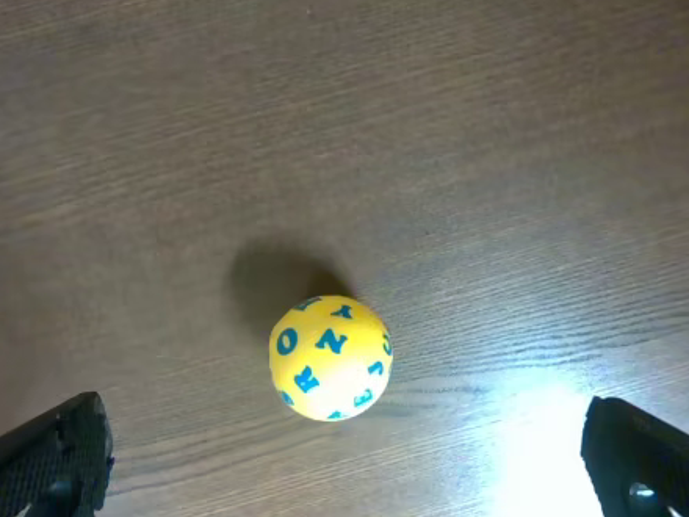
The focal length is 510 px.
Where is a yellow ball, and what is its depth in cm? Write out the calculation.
Location: (331, 345)
Edge pixels: (331, 296), (331, 420)
Span in pixels = 420 − 296 = 124 px
Physical span ≈ 6.1 cm
Distance from the camera = focal length × physical span / span in pixels = 510 × 6.1 / 124 = 25.1 cm
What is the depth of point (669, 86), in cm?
30.5
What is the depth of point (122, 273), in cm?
29.5
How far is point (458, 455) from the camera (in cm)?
32.4
